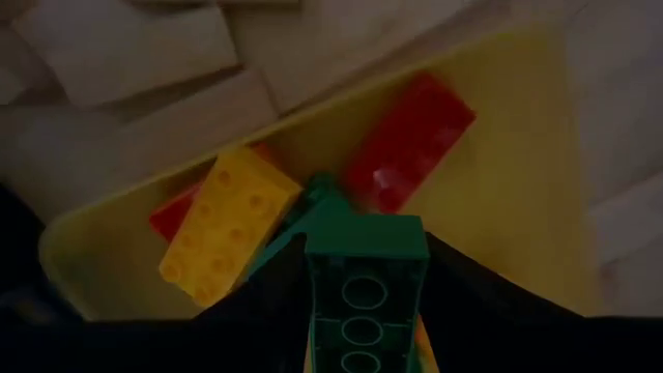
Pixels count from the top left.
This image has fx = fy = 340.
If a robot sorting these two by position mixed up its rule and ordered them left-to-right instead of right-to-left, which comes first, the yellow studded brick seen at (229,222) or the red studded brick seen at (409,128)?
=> the yellow studded brick
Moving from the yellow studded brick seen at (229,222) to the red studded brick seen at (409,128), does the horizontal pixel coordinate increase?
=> yes
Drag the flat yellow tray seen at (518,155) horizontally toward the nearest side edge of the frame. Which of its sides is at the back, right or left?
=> left
